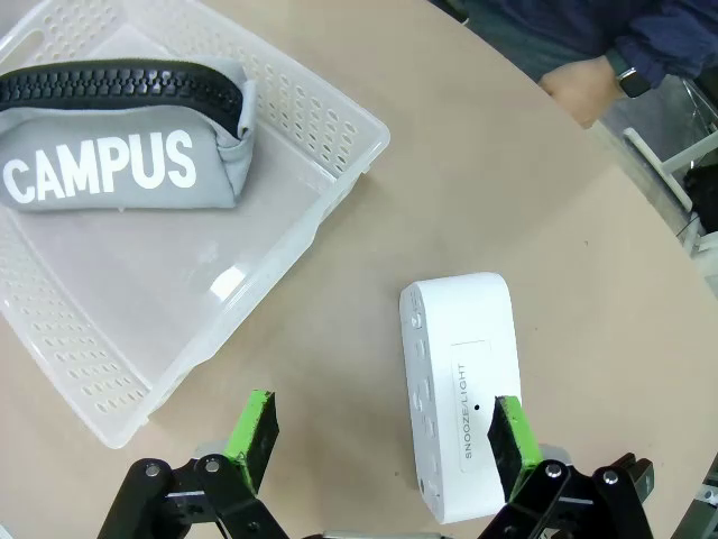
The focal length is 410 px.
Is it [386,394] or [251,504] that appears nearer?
[251,504]

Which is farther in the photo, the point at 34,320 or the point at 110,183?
the point at 110,183

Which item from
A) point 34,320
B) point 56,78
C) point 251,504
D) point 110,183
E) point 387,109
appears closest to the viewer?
point 251,504

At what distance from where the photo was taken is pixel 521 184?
29.5cm

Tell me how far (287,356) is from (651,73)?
442 millimetres

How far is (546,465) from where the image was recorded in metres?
0.09

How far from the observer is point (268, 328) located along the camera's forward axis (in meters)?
0.26

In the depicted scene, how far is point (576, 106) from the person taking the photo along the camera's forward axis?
393 mm

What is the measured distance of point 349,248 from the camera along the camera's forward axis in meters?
0.27

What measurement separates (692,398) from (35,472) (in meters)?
0.58

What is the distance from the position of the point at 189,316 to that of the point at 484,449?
0.20 meters

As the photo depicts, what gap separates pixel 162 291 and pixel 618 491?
0.27 meters

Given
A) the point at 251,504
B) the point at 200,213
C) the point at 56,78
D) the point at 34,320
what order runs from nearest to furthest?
the point at 251,504, the point at 56,78, the point at 34,320, the point at 200,213

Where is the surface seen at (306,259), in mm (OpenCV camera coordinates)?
(-35, -12, 265)

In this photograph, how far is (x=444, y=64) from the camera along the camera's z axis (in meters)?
0.31

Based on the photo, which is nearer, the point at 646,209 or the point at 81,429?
the point at 81,429

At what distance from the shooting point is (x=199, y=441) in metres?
0.24

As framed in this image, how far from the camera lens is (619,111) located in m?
1.32

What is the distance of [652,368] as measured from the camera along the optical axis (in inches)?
11.23

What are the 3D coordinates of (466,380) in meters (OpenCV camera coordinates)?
(0.052, 0.050, 0.191)

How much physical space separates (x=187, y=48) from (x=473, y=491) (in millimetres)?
356

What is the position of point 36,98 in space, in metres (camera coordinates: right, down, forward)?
(-0.179, -0.099, 0.157)

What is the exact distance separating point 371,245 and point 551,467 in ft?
0.66
